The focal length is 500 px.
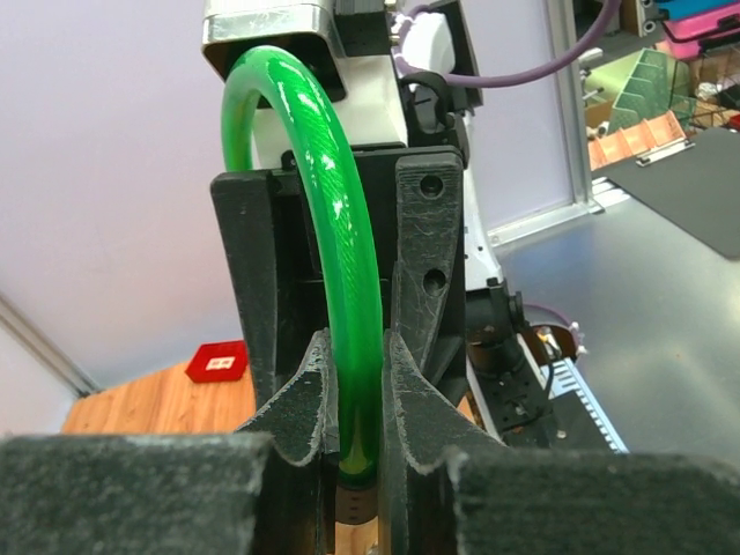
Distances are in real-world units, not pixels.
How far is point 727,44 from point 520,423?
259.5cm

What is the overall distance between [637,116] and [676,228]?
1.32 metres

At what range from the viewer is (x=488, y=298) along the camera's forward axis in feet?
1.83

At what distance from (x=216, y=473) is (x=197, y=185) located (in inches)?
32.45

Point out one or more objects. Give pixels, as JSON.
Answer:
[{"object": "translucent green plastic-coated cable", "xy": [331, 231]}]

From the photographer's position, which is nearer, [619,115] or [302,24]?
[302,24]

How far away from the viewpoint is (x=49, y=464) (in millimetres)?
34

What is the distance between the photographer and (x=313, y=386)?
101 mm

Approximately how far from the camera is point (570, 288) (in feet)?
2.37

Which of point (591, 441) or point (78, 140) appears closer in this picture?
point (591, 441)

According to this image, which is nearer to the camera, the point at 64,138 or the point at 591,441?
the point at 591,441

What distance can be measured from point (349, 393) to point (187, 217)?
31.33 inches

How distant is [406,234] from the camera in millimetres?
170

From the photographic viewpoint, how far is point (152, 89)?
2.330 ft

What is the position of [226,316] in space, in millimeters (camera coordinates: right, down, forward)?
(-273, 73, 945)

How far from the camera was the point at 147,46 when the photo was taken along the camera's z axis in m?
0.68

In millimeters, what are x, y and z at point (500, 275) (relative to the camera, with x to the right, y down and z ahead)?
(147, -2, 569)

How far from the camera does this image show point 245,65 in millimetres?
127
